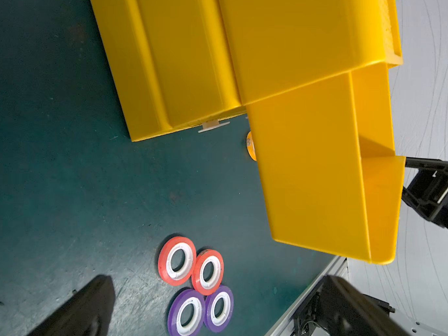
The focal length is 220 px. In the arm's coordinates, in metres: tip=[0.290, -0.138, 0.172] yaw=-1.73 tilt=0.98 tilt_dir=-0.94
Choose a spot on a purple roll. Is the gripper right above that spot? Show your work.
Purple roll: pixel (216, 324)
Going straight down, the gripper lands at: (94, 244)
Offset right in the picture ≈ 0.163 m
Offset up in the picture ≈ -0.118 m
Picture right, in the arm's axes = (cos(yaw), sin(yaw)) = (cos(-1.73), sin(-1.73)) = (-0.159, -0.987)
Picture up, in the arm's axes = (-sin(yaw), cos(yaw)) = (0.987, -0.159)
Move = offset right × picture right + offset up × picture up = 0.163 × (-0.159, -0.987) + (-0.118) × (0.987, -0.159) = (-0.142, -0.142) m
Goal = tip + move = (0.290, -0.138) + (-0.142, -0.142) = (0.148, -0.280) m
Distance to move = √((-0.142)² + (-0.142)²) = 0.201 m
Lined up (within 0.02 m)? 0.201 ≥ 0.02, so no
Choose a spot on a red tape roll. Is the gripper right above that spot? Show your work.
Red tape roll: pixel (210, 256)
Going straight down, the gripper lands at: (94, 244)
Offset right in the picture ≈ 0.144 m
Offset up in the picture ≈ -0.031 m
Picture right, in the arm's axes = (cos(yaw), sin(yaw)) = (cos(-1.73), sin(-1.73)) = (-0.159, -0.987)
Picture up, in the arm's axes = (-sin(yaw), cos(yaw)) = (0.987, -0.159)
Move = offset right × picture right + offset up × picture up = 0.144 × (-0.159, -0.987) + (-0.031) × (0.987, -0.159) = (-0.053, -0.137) m
Goal = tip + move = (0.290, -0.138) + (-0.053, -0.137) = (0.237, -0.275) m
Distance to move = √((-0.053)² + (-0.137)²) = 0.147 m
Lined up (within 0.02 m)? 0.147 ≥ 0.02, so no
